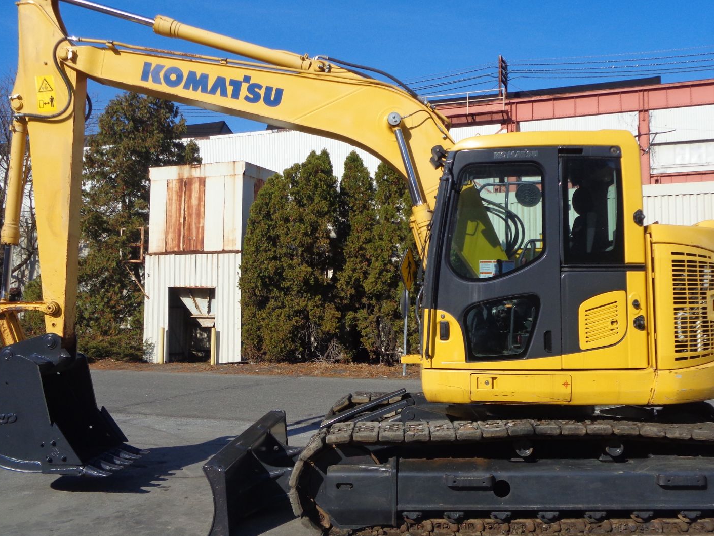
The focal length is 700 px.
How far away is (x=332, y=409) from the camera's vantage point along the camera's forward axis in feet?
21.0

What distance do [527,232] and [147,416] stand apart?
7.05 meters

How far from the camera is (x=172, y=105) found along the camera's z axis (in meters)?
23.5

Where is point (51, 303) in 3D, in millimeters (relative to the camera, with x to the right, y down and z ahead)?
(-2554, 298, 6053)

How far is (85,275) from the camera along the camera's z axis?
19802mm

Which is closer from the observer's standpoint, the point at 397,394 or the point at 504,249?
the point at 504,249

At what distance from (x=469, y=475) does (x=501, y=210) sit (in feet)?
5.94

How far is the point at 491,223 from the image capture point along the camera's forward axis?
482 centimetres

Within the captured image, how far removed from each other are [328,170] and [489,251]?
1256 centimetres

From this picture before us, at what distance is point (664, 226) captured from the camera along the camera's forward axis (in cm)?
476

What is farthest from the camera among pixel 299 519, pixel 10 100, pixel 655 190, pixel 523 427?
pixel 655 190

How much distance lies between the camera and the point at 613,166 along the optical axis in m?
4.69

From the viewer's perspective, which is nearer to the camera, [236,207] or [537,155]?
[537,155]

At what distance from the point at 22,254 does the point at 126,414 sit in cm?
1442

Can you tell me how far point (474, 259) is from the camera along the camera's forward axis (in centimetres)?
475

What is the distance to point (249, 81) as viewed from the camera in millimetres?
6005

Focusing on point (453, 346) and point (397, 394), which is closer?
point (453, 346)

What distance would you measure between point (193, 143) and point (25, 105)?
1909 centimetres

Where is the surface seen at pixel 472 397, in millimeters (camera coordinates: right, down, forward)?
(779, 876, 4668)

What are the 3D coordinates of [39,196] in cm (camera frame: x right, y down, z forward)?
(-275, -63, 627)

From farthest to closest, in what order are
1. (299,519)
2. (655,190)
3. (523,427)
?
(655,190), (299,519), (523,427)

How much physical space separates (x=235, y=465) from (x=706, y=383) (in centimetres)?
335

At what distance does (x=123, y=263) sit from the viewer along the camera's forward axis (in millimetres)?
19965
